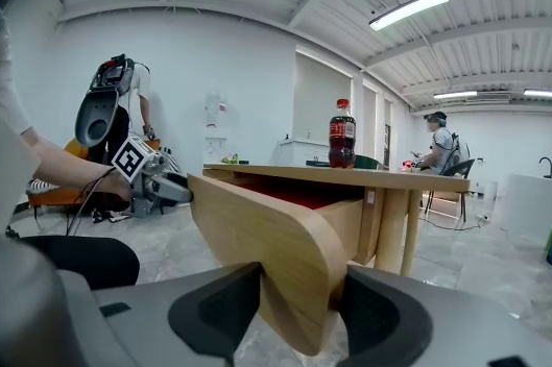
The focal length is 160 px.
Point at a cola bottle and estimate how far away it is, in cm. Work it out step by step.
Pixel: (341, 125)
Opposite edges: (329, 133), (354, 133)
Apparent span = 354 − 329 = 25 px
Real span ≈ 5.5 cm
Depth = focal length × real span ÷ apparent span = 160 × 5.5 ÷ 25 = 35.2 cm
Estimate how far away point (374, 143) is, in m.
3.869
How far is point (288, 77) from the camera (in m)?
2.240
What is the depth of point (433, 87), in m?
2.978
